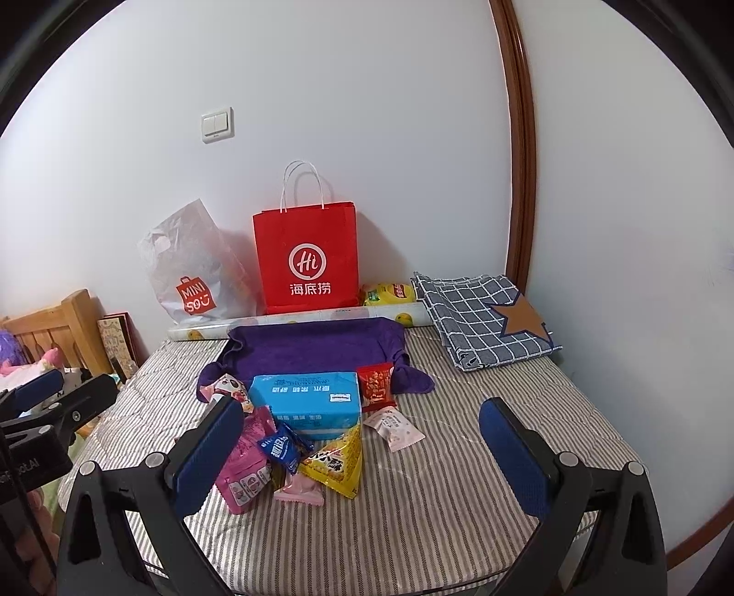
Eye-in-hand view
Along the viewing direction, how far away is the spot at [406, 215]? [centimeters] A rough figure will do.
Its depth is about 68 cm.
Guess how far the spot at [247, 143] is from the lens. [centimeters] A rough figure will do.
56 cm from the camera.
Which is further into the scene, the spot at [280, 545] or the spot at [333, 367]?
The spot at [333, 367] sits farther back.
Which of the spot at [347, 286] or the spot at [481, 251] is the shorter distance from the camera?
The spot at [347, 286] is nearer the lens.
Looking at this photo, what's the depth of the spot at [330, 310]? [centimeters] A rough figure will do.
Somewhere near 63 cm.
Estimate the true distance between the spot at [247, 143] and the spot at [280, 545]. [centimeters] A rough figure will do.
I get 78 cm.
